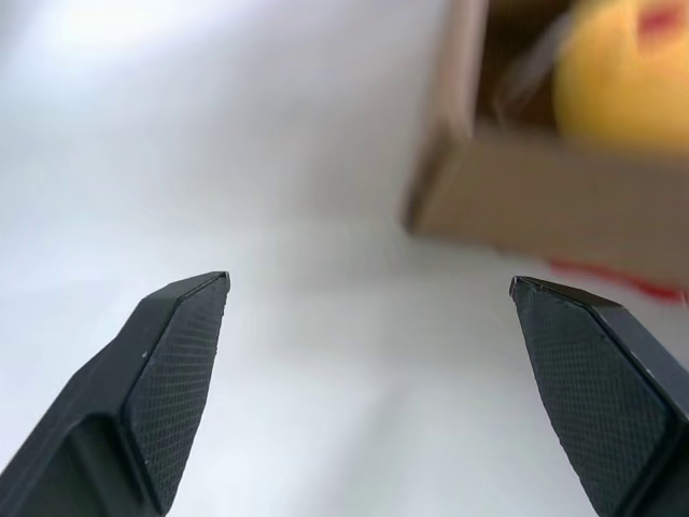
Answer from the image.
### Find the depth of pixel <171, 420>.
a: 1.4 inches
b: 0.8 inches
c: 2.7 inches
c: 2.7 inches

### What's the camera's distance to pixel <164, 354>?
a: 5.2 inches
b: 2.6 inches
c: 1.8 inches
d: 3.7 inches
b: 2.6 inches

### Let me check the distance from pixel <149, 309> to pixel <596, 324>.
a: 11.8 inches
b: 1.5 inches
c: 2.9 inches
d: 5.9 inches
c: 2.9 inches

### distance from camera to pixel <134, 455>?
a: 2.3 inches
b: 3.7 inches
a: 2.3 inches

